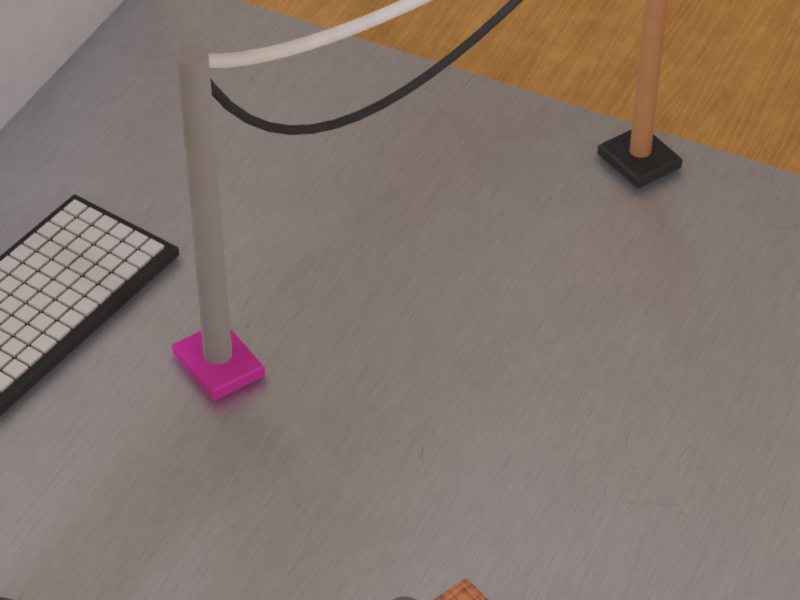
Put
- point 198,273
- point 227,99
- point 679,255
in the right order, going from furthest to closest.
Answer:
point 679,255 > point 198,273 > point 227,99

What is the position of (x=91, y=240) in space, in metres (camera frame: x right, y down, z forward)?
(-0.291, -0.056, 2.010)

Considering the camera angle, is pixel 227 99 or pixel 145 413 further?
pixel 145 413

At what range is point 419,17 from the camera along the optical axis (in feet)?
11.102

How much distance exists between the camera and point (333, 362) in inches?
75.70

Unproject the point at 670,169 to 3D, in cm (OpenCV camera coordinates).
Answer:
(26.6, -12.8, 209.7)

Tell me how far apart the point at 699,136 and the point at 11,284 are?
1.476 meters

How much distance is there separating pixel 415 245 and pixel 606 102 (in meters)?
1.269

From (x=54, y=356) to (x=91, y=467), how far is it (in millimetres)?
127

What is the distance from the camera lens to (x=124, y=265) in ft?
6.516

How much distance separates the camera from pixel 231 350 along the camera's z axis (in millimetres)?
1903

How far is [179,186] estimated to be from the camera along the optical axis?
82.21 inches

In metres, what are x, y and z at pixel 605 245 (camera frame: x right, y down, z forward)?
(0.196, -0.052, 2.031)

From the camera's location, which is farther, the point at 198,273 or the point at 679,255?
the point at 679,255

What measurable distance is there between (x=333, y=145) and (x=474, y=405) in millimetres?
373

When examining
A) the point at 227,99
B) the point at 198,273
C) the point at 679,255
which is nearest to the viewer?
the point at 227,99

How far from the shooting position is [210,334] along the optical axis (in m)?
1.873

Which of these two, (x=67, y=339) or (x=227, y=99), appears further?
(x=67, y=339)

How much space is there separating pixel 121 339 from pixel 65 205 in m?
0.178

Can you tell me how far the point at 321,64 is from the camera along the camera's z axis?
2.221 m

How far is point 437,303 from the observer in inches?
77.78

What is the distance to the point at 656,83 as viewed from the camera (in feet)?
6.671

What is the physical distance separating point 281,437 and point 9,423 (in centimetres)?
24.0
